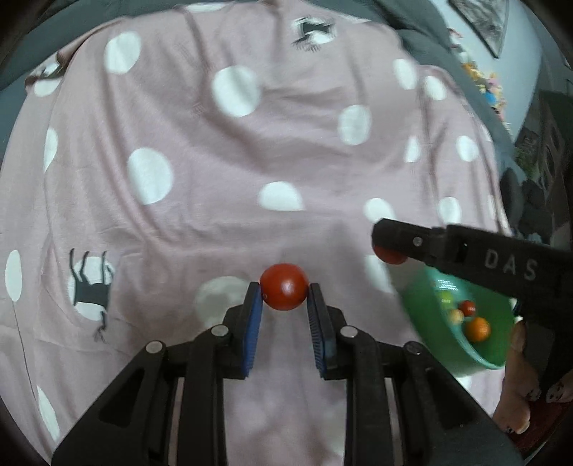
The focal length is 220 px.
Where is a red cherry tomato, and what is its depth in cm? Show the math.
Position in the image: (284, 287)
Edges: (279, 263), (290, 310)
Size in the image = sqrt((290 - 279)**2 + (310 - 263)**2) = 48 px
Real size ~ 3.0 cm
Distance from the camera = focal length * real size / size in the image = 220 * 3.0 / 48 = 13.8 cm
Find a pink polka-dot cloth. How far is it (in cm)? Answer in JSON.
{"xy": [222, 172], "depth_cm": 29.0}
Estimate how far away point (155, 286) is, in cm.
20.2
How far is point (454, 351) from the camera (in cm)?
14.6
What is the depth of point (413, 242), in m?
0.116
